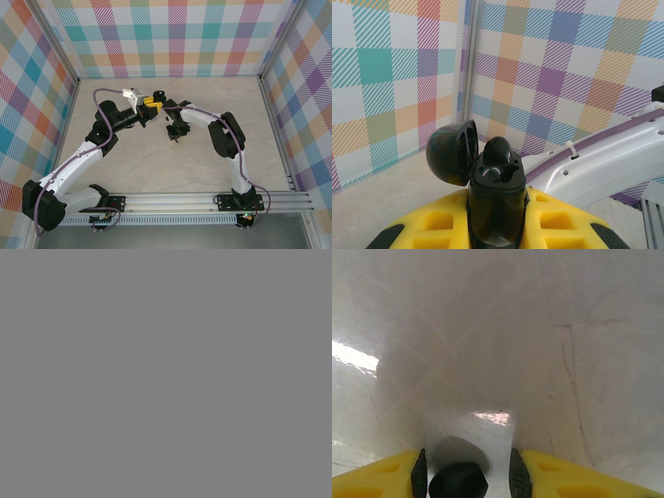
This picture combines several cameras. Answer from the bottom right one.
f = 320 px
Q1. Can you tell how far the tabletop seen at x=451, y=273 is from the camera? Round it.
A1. 0.07 m.

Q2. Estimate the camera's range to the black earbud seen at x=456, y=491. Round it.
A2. 0.09 m.

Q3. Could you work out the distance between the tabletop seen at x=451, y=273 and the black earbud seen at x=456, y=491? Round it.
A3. 0.06 m.

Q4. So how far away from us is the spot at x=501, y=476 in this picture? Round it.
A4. 0.10 m.

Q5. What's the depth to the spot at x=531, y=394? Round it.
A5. 0.08 m.

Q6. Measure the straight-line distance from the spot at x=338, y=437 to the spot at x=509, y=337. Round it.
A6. 0.06 m.

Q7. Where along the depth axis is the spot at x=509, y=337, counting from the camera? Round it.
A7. 0.08 m.

